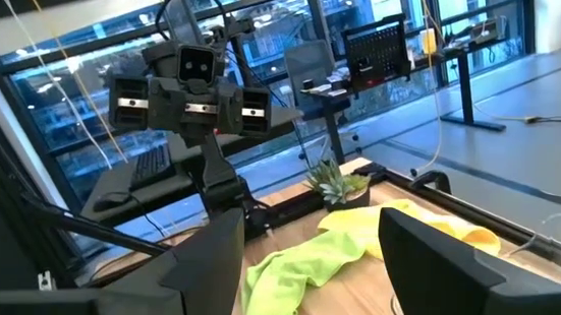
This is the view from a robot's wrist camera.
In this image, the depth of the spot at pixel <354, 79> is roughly 2.5 m.
